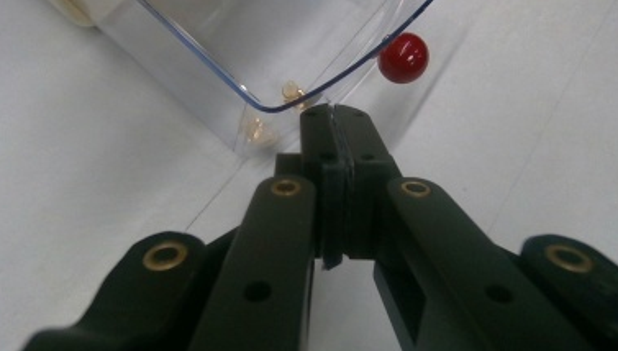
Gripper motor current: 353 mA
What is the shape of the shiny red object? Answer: Round, like a ball.
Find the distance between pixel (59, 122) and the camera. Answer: 138 mm
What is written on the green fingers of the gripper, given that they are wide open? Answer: The gripper's fingers are dark and appear closed together rather than wide open, and no writing is visible on them.
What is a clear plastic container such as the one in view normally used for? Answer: It is normally used for holding or storing items.
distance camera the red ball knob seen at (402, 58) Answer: 122 mm
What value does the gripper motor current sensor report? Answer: 353 mA.
